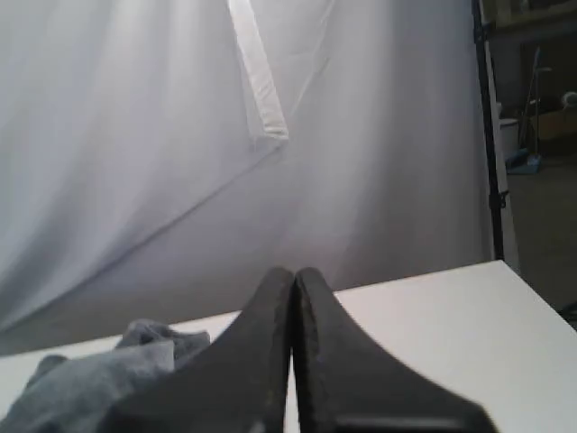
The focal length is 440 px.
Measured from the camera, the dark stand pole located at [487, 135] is 1057 mm away.
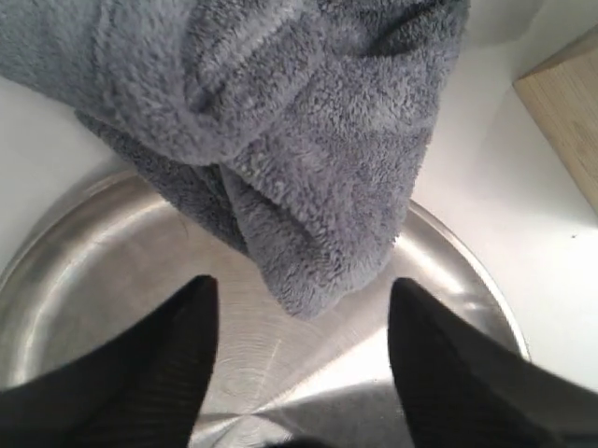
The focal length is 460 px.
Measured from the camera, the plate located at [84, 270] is 219 mm away.
